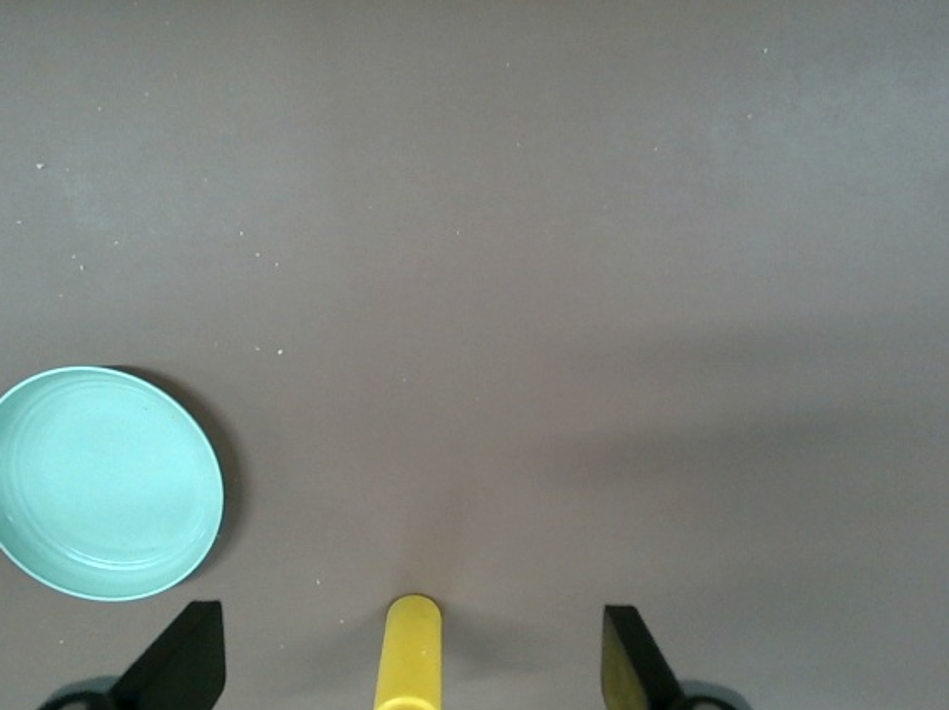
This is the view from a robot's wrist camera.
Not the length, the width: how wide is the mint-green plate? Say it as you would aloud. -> Twenty centimetres.
